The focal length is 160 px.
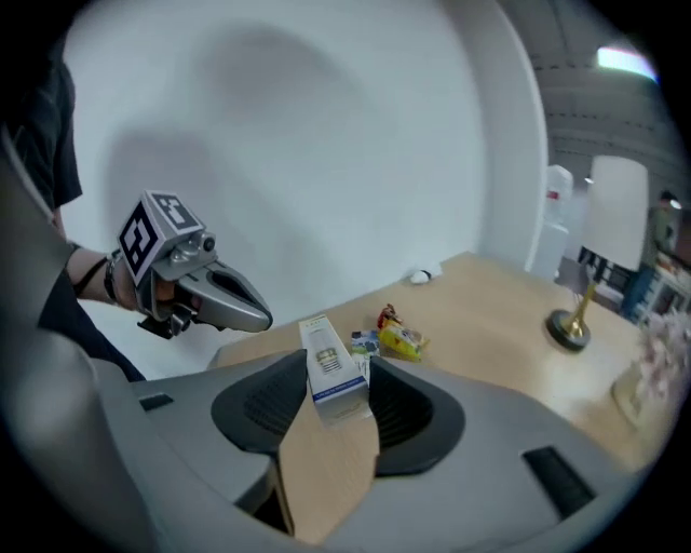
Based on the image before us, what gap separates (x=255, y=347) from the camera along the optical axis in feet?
1.141

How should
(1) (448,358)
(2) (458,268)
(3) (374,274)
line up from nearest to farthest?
(1) (448,358) < (3) (374,274) < (2) (458,268)

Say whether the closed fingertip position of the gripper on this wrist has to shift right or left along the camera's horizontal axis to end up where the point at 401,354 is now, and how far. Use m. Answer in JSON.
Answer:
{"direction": "right", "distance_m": 0.120}

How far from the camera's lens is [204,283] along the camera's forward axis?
0.137 metres

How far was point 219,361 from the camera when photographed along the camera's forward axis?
31.1cm

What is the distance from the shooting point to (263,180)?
0.284m

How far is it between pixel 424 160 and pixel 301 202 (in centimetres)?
40.2

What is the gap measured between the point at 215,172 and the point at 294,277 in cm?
28.5

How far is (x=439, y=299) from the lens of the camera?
0.404m

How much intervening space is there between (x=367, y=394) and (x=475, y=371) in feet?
0.866

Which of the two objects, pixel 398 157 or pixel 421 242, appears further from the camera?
pixel 421 242

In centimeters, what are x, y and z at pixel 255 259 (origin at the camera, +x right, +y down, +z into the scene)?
(-19.0, -3.0, 33.1)

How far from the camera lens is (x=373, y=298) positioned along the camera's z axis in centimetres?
46.3

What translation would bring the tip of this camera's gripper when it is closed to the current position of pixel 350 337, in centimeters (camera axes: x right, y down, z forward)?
(2.6, 9.0, 23.8)

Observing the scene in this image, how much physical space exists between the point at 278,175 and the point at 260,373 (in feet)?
1.141

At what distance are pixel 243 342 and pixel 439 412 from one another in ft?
1.481

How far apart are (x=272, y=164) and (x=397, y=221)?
354mm

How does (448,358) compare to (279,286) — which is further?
(279,286)

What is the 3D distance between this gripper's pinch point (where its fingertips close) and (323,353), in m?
0.014

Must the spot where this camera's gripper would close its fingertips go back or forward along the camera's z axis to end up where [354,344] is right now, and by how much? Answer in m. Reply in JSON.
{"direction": "forward", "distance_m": 0.175}

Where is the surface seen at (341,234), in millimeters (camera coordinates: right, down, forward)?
(0, -95, 392)

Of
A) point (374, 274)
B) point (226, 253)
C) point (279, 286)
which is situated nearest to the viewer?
point (226, 253)

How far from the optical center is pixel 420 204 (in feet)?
1.500

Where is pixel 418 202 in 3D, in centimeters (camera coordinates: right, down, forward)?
(23.7, -21.9, 45.0)

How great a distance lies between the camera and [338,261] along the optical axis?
1.358ft

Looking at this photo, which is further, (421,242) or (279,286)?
(421,242)

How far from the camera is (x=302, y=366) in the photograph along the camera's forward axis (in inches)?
3.91
